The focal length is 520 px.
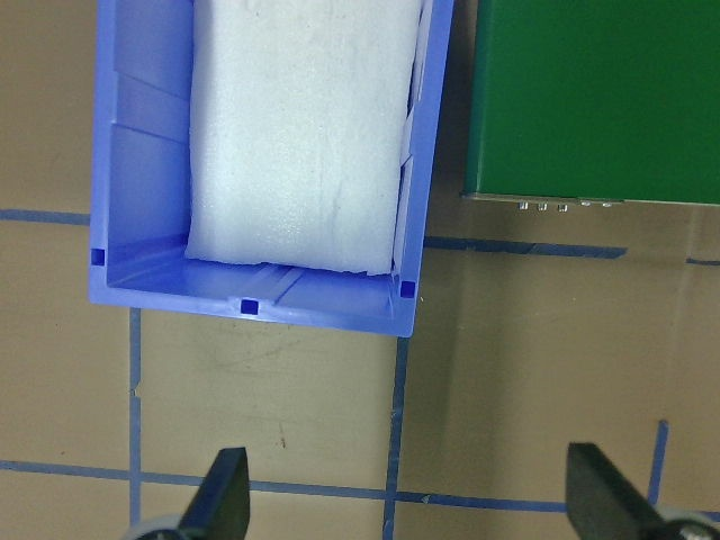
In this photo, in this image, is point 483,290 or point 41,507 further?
point 41,507

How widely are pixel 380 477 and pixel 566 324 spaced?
218mm

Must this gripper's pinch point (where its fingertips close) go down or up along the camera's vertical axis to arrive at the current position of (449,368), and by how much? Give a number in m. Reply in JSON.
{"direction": "down", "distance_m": 0.028}

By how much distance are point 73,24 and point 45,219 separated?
166 millimetres

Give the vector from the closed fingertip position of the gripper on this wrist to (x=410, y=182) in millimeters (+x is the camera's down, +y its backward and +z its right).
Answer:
(-110, -144, 15)

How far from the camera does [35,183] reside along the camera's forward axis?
0.449m

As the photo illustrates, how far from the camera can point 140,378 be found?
473 mm

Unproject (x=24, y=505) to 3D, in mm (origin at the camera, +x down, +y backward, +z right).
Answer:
(223, -496, -324)

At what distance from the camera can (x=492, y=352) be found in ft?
1.514

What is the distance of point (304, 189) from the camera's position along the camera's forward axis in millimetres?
410

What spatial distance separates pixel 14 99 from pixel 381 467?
453mm

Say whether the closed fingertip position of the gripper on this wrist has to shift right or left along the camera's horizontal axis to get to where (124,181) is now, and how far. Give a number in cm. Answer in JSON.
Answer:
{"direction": "left", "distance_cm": 16.3}

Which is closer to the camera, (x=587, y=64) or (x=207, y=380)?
(x=587, y=64)

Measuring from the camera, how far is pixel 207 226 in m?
0.416

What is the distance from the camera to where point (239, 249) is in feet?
1.371

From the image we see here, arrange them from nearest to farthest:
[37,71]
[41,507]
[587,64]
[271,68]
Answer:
[587,64]
[271,68]
[37,71]
[41,507]

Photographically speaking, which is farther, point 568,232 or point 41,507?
point 41,507

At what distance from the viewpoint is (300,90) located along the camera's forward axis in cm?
39.9

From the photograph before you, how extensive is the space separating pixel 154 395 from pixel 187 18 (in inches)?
12.57

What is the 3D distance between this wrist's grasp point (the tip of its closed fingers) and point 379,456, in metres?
0.337

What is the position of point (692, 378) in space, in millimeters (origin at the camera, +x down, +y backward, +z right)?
(94, -461, 292)

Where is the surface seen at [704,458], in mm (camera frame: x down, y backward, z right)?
(170, -472, 311)

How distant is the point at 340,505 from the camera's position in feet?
1.597

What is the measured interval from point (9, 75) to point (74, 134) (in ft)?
0.235

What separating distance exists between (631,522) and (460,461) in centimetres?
38.8

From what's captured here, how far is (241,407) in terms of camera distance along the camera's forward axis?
0.475 m

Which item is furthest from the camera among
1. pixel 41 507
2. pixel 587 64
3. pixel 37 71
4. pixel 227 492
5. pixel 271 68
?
pixel 41 507
